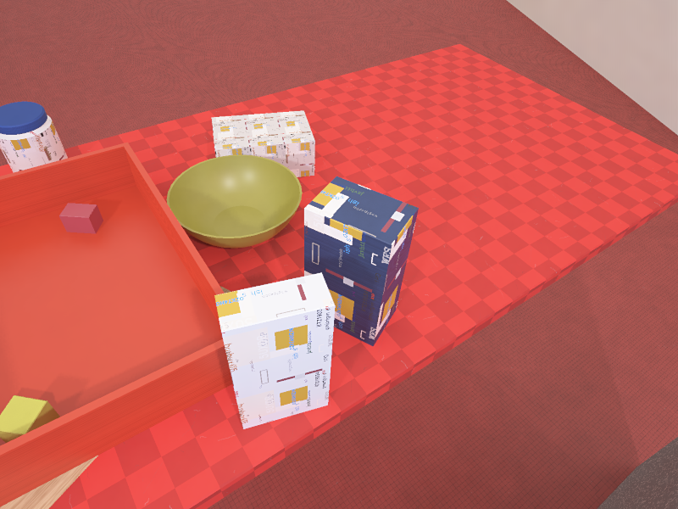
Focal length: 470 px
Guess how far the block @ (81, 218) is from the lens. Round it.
approx. 25 inches
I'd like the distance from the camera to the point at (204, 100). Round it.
approx. 100 inches
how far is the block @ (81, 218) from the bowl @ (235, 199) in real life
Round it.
approx. 8 inches
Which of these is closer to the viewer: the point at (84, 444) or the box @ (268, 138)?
the point at (84, 444)
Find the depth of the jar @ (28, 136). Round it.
approx. 27 inches
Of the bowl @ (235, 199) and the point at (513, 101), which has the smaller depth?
the bowl @ (235, 199)
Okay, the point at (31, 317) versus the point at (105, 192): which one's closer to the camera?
the point at (31, 317)
